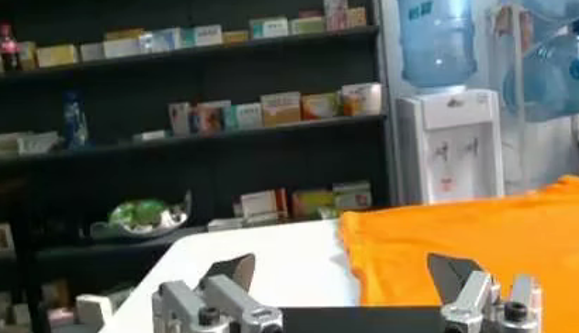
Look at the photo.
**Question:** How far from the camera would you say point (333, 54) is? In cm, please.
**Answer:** 186.5 cm

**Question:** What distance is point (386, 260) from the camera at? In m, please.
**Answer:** 0.512 m

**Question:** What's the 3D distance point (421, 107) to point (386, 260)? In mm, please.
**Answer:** 1101 mm

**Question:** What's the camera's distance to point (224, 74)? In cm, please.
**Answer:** 191.9 cm

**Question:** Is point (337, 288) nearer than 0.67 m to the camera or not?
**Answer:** yes

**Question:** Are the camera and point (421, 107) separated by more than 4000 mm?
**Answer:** no

